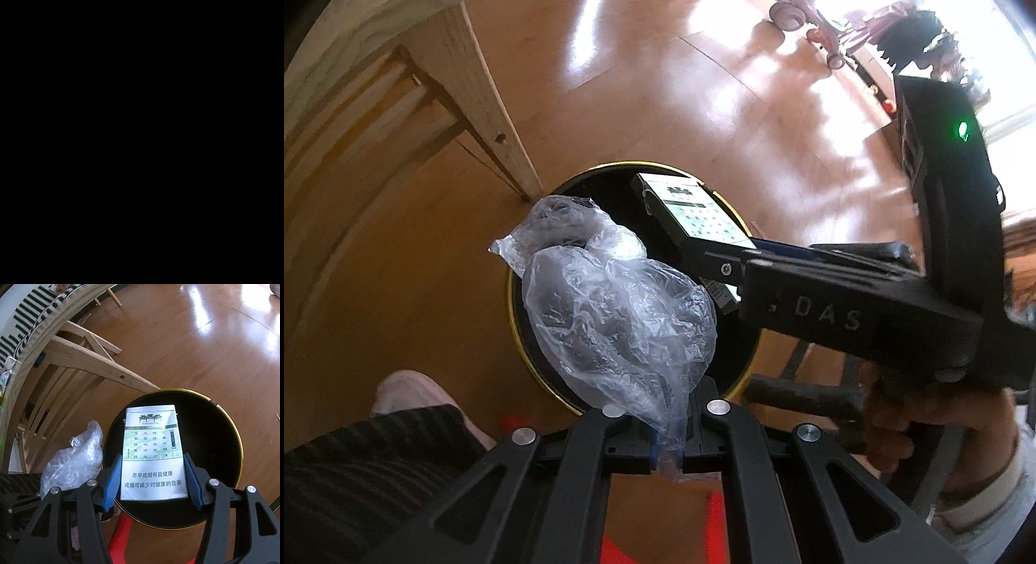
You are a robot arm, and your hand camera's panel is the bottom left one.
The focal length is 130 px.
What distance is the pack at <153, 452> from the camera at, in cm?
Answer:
12.6
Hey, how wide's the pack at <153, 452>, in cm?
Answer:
5.9
